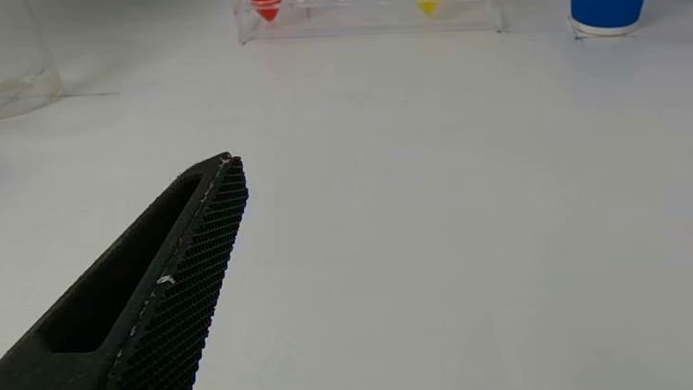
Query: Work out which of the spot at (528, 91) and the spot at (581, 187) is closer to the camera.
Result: the spot at (581, 187)
